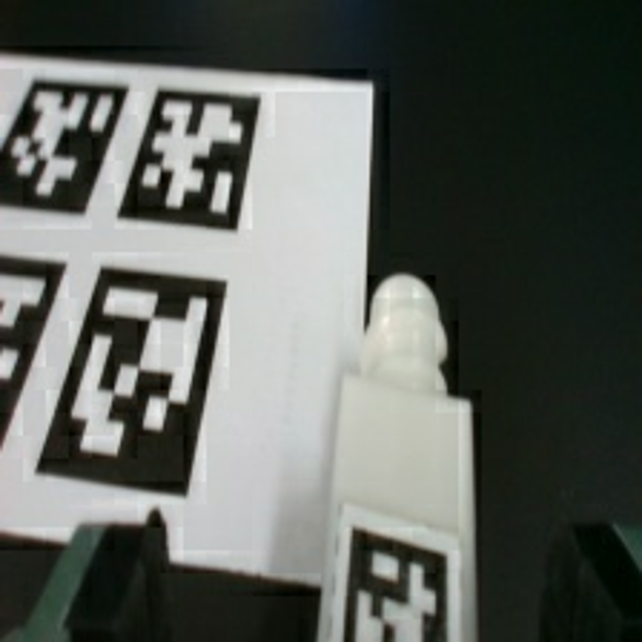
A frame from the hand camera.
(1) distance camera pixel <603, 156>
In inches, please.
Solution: 7.1in
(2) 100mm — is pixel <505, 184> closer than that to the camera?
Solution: nope
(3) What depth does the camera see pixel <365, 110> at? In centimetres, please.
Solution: 19.6cm
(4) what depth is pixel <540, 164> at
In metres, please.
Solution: 0.180m
